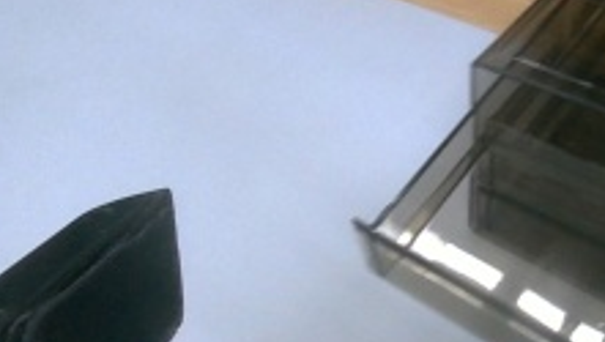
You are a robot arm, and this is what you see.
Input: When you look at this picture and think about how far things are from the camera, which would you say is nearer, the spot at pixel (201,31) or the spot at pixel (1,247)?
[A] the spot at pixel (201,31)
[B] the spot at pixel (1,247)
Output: B
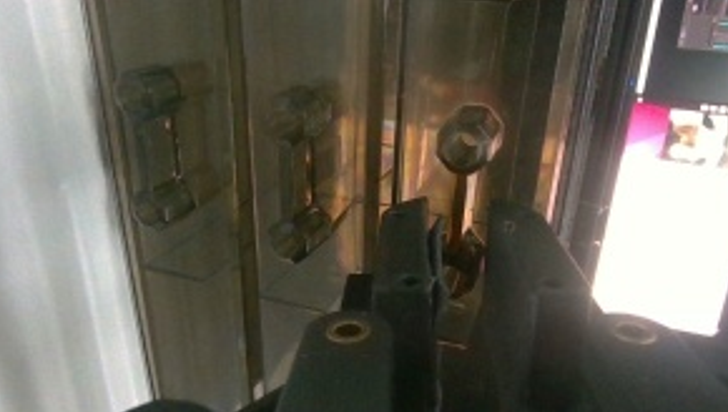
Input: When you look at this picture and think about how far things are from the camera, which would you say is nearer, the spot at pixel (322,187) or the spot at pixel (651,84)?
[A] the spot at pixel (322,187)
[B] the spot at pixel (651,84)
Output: A
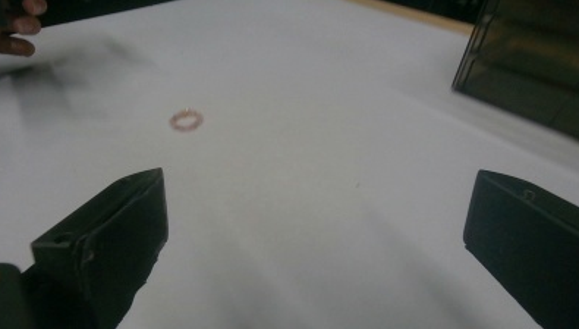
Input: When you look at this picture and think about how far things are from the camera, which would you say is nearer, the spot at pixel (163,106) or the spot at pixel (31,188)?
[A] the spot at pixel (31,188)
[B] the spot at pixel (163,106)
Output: A
